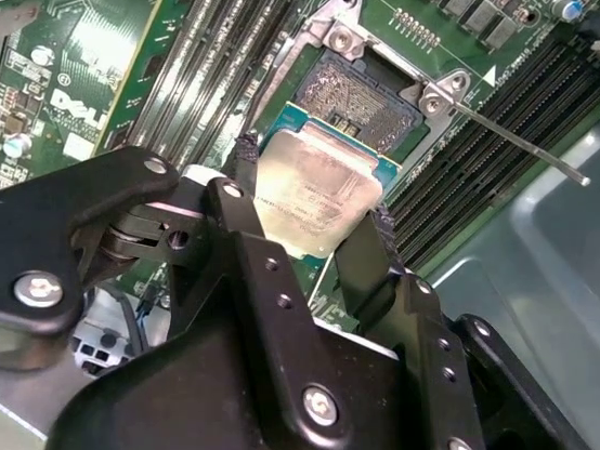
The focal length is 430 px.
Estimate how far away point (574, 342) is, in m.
0.15
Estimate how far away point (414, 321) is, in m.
0.10
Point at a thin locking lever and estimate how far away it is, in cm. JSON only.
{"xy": [518, 142], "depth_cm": 13.7}
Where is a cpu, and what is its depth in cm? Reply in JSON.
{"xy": [320, 181], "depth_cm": 14.1}
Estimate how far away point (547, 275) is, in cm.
17.4
